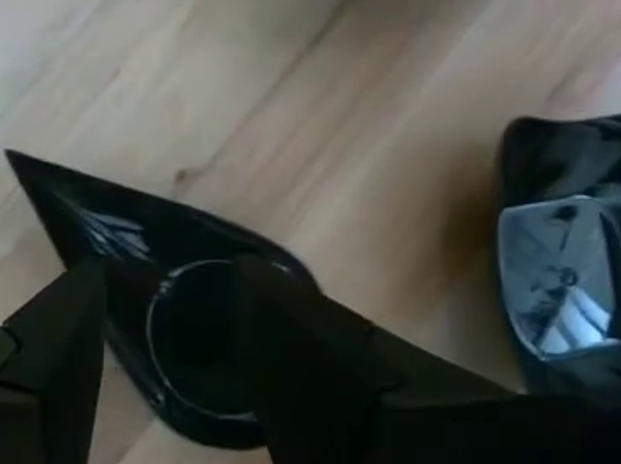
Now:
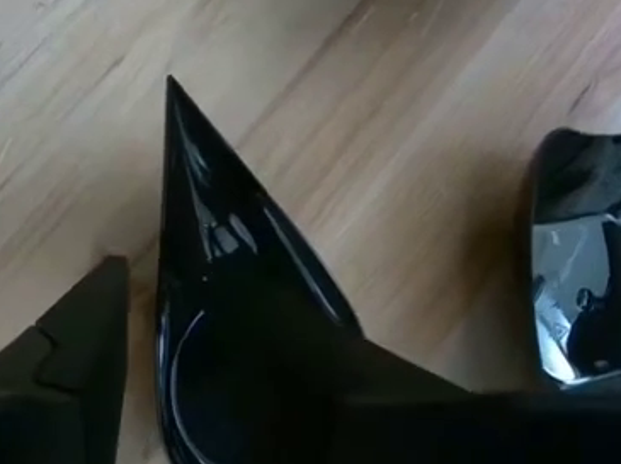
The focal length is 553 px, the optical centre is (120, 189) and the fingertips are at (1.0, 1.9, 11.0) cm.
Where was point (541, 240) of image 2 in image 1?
[511, 222]
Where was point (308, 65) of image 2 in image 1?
[290, 68]
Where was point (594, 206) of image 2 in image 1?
[569, 188]
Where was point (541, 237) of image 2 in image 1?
[511, 219]
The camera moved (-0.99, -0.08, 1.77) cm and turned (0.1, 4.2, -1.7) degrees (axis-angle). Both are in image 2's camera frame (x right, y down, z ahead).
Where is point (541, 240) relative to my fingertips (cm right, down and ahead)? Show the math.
In image 1: (511, 222)
Lens distortion: small
With the camera's turn undone = (511, 222) rotated by (-0.1, -4.2, 1.7) degrees = (452, 232)
Parallax in x = 452 - 541 = -89 px
Pixels from centre = 452 - 120 = 332 px
Depth = (focal length * move right - pixels from centre * move ahead) / parallax = (553 * (-0.99) - 332 * 1.77) / (-89) = (-547.47 - 587.64) / (-89) = -1135.11 / (-89) = 12.8 cm
Right of the camera ~ 9.9 cm
Down from the camera ~ 1.2 cm
Offset = (right, down, depth) - fingertips = (9.9, 1.2, 12.8) - (1.0, 1.9, 11.0) = (8.9, -0.7, 1.8) cm
Between the fingers? no
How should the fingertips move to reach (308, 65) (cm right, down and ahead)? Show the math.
In image 1: (290, 68)
Lens distortion: small
With the camera's turn undone = (290, 68) rotated by (-0.1, -4.2, 1.7) degrees = (250, 76)
Parallax in x = 250 - 308 = -58 px
Pixels from centre = 250 - 120 = 130 px
Depth = (focal length * move right - pixels from centre * move ahead) / parallax = (553 * (-0.99) - 130 * 1.77) / (-58) = (-547.47 - 230.1) / (-58) = -777.57 / (-58) = 13.4 cm
Right of the camera = (x - centre x) * depth / focal length = (308 - 120) * 13.4 / 553 = 4.6 cm
Down from the camera = (y - centre y) * depth / focal length = (65 - 189) * 13.4 / 553 = -3.0 cm
Offset = (right, down, depth) - fingertips = (4.6, -3.0, 13.4) - (1.0, 1.9, 11.0) = (3.6, -4.9, 2.4) cm
Between the fingers? no
